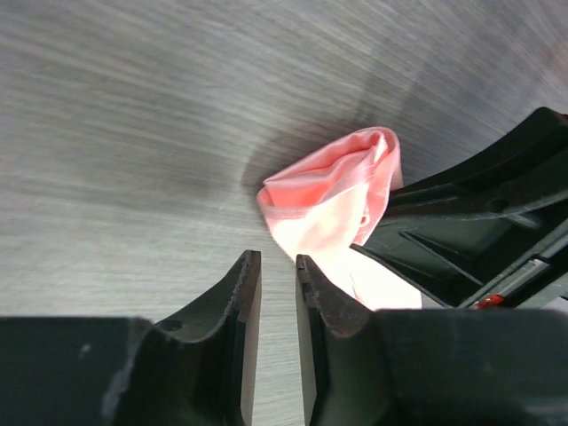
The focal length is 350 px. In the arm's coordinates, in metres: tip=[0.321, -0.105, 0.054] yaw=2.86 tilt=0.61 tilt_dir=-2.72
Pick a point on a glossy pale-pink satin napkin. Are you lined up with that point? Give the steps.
Glossy pale-pink satin napkin: at (324, 204)
Where the gripper would land if lowered vertically: (239, 215)
Error right in the picture: about 0.032 m
Error up in the picture: about 0.011 m
Picture right, in the arm's axes = (cos(yaw), sin(yaw)) = (cos(2.86), sin(2.86)) = (-0.961, 0.278)
Picture up, in the arm's axes = (-sin(yaw), cos(yaw)) = (-0.278, -0.961)
Move = error right * picture right + error up * picture up = 0.032 * (-0.961, 0.278) + 0.011 * (-0.278, -0.961) = (-0.034, -0.002) m
New position = tip + move = (0.321, -0.105) + (-0.034, -0.002) = (0.287, -0.107) m
Length of the move = sqrt((-0.034)^2 + (-0.002)^2) = 0.034 m
Lined up (within 0.02 m)? 0.034 >= 0.02, so no
